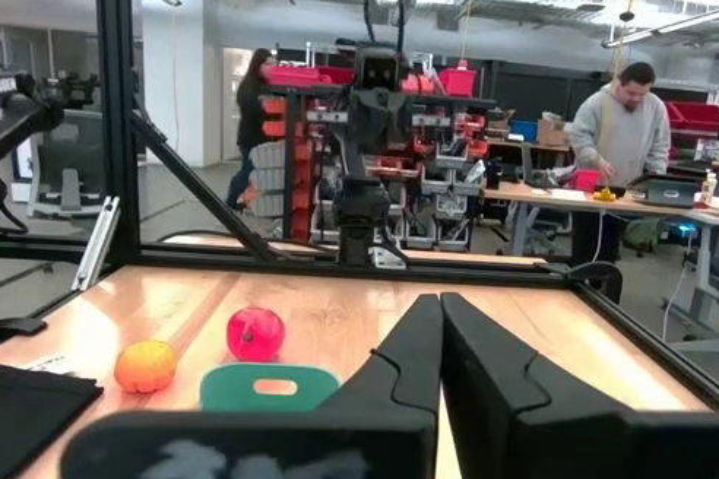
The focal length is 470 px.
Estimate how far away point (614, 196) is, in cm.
241.0
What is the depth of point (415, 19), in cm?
469.8
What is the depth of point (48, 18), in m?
4.310
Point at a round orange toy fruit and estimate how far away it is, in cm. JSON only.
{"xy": [146, 361], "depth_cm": 41.8}
